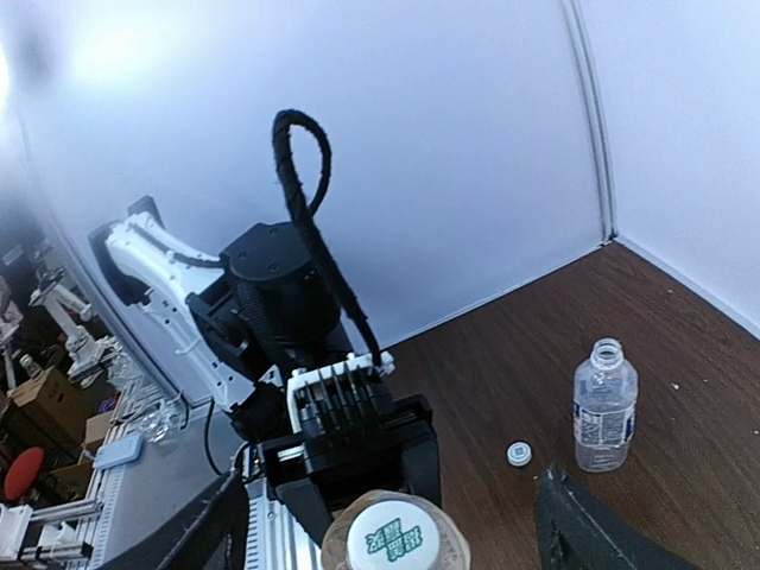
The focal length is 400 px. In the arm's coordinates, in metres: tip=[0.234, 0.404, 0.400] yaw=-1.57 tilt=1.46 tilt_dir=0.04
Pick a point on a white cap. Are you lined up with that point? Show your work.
White cap: pixel (394, 534)
Where the gripper would land if it went straight down: (420, 537)
Gap right in the picture ~ -0.008 m
Gap up in the picture ~ 0.001 m
Picture right, in the arm's axes = (cos(yaw), sin(yaw)) = (cos(-1.57), sin(-1.57)) = (0.001, -1.000)
Picture up, in the arm's axes = (-sin(yaw), cos(yaw)) = (1.000, 0.001)
Move = gap right * picture right + gap up * picture up = -0.008 * (0.001, -1.000) + 0.001 * (1.000, 0.001) = (0.001, 0.008) m
New position = tip + move = (0.234, 0.404) + (0.001, 0.008) = (0.235, 0.412) m
Distance to move = sqrt(0.001**2 + 0.008**2) = 0.008 m
Lined up (within 0.02 m)? 0.008 < 0.02, so yes
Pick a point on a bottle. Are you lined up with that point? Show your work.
Bottle: pixel (606, 379)
Where the gripper would land if it went straight down: (420, 537)
Gap right in the picture ~ 0.143 m
Gap up in the picture ~ 0.190 m
Picture right, in the arm's axes = (cos(yaw), sin(yaw)) = (cos(-1.57), sin(-1.57)) = (0.001, -1.000)
Picture up, in the arm's axes = (-sin(yaw), cos(yaw)) = (1.000, 0.001)
Move = gap right * picture right + gap up * picture up = 0.143 * (0.001, -1.000) + 0.190 * (1.000, 0.001) = (0.190, -0.143) m
New position = tip + move = (0.234, 0.404) + (0.190, -0.143) = (0.424, 0.261) m
Distance to move = sqrt(0.190**2 + (-0.143)**2) = 0.238 m
Lined up (within 0.02 m)? 0.238 >= 0.02, so no
